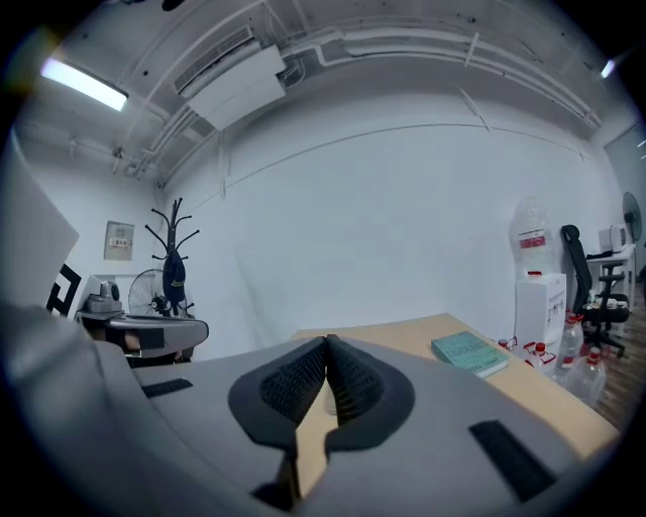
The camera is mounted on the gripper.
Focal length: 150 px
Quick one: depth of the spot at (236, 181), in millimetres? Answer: 1430
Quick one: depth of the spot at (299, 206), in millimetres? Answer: 1202
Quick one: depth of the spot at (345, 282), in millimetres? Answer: 1067
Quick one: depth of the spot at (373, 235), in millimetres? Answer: 1034
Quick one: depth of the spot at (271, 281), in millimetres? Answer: 1233
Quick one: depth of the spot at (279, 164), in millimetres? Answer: 1290
